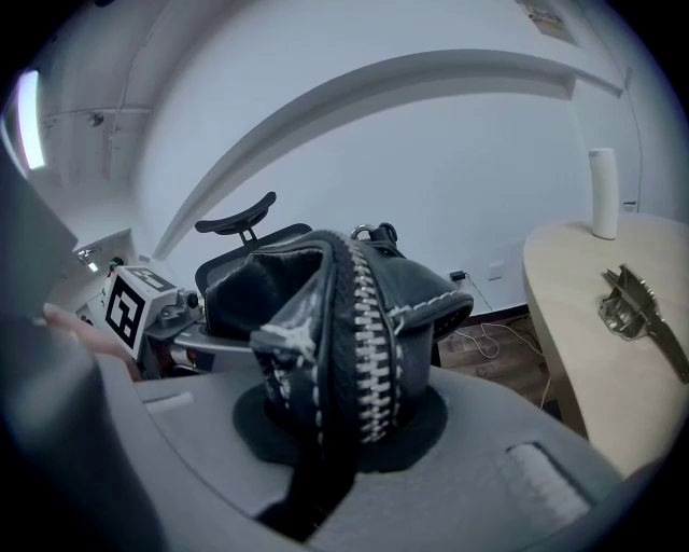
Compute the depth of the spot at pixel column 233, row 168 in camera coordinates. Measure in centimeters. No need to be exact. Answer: About 84 centimeters.
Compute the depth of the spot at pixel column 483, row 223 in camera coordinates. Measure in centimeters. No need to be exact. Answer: About 62 centimeters.
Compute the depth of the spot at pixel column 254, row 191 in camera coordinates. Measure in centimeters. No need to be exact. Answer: About 88 centimeters.
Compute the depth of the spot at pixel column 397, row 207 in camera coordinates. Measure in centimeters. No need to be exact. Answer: About 72 centimeters.
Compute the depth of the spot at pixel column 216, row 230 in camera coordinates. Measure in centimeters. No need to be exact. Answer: About 51 centimeters.
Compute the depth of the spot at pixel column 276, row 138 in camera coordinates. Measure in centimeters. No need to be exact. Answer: About 70 centimeters.
